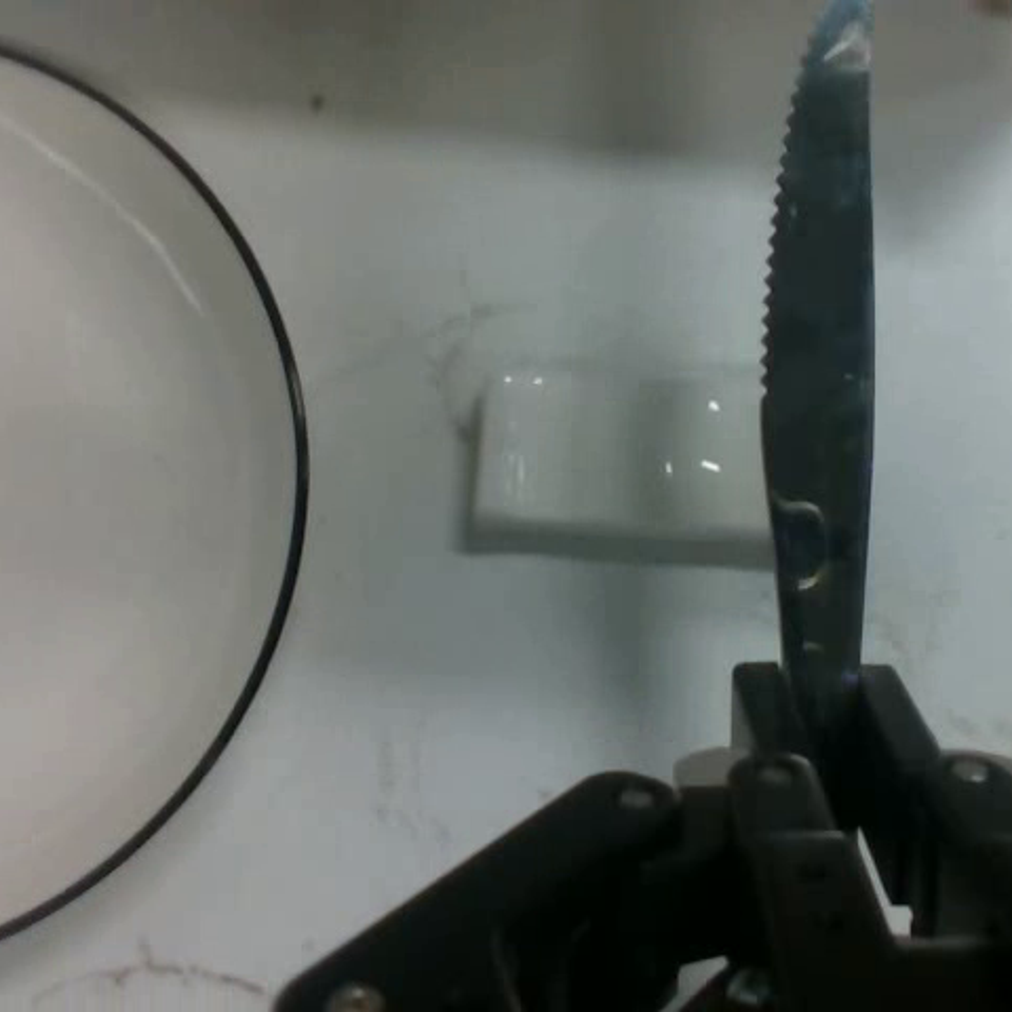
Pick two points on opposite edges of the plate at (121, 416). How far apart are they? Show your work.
Physical size: about 14.2 cm
Edges: (119, 106), (119, 861)
Size in the image = 861 - 106 = 755 px
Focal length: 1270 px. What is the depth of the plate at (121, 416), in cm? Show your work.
Depth = focal length * physical size / size in the image = 1270 * 14.2 / 755 = 23.9 cm
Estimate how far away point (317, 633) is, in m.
0.257
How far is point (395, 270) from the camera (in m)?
0.269
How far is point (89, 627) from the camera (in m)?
0.254
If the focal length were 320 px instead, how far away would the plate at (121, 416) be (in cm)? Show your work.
Depth = focal length * physical size / size in the image = 320 * 14.2 / 755 = 6.0 cm
